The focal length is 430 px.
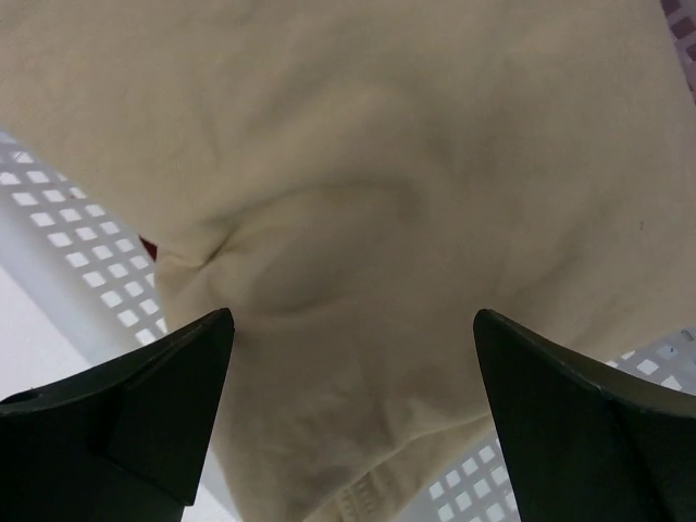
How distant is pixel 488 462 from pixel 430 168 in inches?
5.83

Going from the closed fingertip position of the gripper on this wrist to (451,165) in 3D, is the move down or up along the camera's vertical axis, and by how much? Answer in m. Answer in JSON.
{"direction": "up", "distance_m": 0.053}

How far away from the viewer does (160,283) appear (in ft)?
0.550

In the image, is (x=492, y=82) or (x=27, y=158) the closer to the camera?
(x=492, y=82)

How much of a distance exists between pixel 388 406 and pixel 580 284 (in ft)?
0.267

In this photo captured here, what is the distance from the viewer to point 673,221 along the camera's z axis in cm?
14.5

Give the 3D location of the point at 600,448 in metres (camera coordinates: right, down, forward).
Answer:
(0.042, 0.031, 0.073)

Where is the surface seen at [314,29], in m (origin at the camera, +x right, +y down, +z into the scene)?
(-0.013, -0.072, 0.129)

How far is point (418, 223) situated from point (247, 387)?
8.5 cm

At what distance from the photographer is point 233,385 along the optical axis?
15.4cm

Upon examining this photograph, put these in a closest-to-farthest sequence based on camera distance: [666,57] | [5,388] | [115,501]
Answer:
[115,501]
[666,57]
[5,388]

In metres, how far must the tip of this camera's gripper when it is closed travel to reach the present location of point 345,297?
0.010

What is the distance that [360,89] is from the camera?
138 millimetres

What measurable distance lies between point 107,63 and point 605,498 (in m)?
0.170

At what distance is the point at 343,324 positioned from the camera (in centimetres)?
15.6

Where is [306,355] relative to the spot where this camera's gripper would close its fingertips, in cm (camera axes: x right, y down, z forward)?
(-1.7, 1.4, 0.6)

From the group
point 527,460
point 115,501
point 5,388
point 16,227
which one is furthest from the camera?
point 5,388

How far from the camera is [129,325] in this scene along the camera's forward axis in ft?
0.548

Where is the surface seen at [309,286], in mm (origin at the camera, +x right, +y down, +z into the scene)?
(-17, 7, 155)

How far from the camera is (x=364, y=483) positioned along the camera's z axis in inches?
6.44

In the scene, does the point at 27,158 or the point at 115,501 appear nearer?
the point at 115,501

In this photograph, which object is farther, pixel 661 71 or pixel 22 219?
pixel 22 219

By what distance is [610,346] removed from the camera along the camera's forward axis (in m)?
0.157

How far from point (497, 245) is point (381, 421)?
0.077m

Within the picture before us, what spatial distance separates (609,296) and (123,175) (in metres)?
0.175

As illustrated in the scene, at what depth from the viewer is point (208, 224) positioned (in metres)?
0.152

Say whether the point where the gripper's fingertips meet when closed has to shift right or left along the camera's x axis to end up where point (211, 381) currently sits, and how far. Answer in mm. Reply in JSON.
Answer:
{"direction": "left", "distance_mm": 42}
